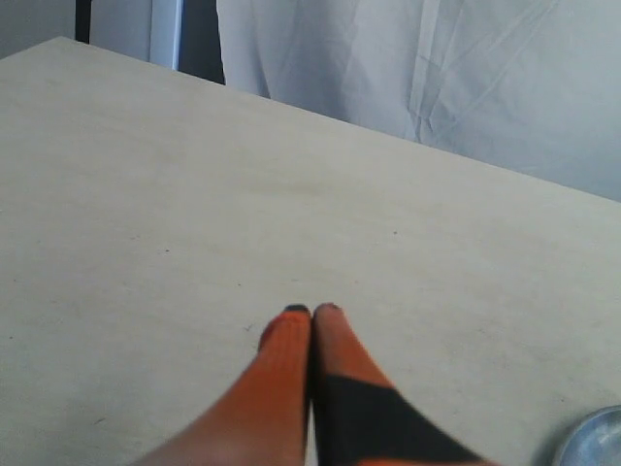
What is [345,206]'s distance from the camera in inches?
18.64

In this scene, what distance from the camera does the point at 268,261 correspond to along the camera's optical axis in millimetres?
378

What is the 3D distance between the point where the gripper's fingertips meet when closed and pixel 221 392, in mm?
181

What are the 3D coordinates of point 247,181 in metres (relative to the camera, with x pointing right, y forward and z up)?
(-0.061, 0.467, 0.029)

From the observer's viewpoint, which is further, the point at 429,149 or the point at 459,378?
the point at 429,149

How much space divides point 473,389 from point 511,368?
4.5cm

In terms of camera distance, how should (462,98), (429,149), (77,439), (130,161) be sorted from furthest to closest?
(462,98) → (429,149) → (130,161) → (77,439)

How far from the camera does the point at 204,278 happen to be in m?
0.346

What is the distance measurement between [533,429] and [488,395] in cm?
3.2

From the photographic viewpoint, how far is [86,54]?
62.4 centimetres

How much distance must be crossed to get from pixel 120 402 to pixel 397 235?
0.918ft

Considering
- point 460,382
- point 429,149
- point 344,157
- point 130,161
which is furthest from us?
point 429,149

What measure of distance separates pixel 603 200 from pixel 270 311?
20.96 inches

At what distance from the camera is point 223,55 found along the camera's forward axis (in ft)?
2.529

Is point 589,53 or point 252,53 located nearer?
point 589,53

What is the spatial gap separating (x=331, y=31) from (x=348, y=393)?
0.693 m

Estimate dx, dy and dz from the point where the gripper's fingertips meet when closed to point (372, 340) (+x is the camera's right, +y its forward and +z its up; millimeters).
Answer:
(42, 218, -59)

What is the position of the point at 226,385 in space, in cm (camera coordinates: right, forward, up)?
(-4.9, 28.1, -10.2)

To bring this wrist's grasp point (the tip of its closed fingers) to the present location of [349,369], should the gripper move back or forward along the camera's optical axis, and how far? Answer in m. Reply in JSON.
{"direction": "back", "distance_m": 0.034}

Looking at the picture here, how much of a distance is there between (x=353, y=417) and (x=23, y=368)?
25.4 centimetres

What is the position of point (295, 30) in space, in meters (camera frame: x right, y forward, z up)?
(-0.021, 0.722, 0.272)

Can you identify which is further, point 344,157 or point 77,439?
point 344,157

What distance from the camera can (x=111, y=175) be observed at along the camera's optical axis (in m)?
0.420

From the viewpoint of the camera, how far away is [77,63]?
593 mm

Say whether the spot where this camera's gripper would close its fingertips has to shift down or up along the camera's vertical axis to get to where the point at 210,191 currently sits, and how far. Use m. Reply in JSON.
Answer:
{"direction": "up", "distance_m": 0.050}

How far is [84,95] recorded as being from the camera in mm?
529

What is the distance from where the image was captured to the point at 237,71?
2.553 feet
